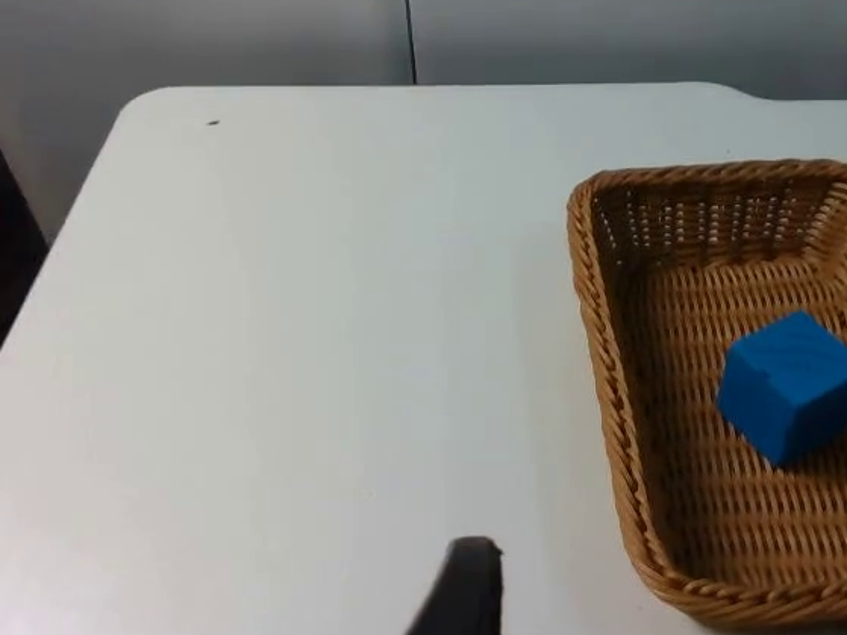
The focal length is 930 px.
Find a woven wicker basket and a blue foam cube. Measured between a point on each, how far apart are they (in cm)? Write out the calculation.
Woven wicker basket: pixel (691, 256), depth ≈ 60.8 cm
Blue foam cube: pixel (793, 379), depth ≈ 46.9 cm
Offset across the image ≈ 7.6 cm
Depth offset = 60.8 − 46.9 = 13.9 cm
Total distance = √(offset across the image² + depth offset²) = √(7.6² + 13.9²) = 15.8 cm
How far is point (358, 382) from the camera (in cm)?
55.9
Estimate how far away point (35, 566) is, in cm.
47.9
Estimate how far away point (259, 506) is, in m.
0.500
